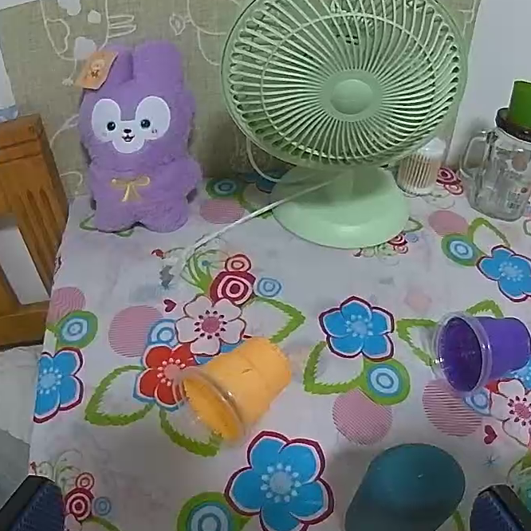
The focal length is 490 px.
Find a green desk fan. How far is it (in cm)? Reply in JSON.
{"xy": [344, 104], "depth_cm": 37.4}
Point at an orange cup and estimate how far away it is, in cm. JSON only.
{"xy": [237, 388], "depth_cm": 37.2}
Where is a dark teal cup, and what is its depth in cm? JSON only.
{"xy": [405, 500], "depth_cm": 27.2}
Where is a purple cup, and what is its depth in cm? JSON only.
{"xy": [483, 348], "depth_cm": 38.6}
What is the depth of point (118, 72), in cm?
47.7
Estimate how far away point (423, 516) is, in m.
0.272
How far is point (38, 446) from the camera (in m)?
0.411
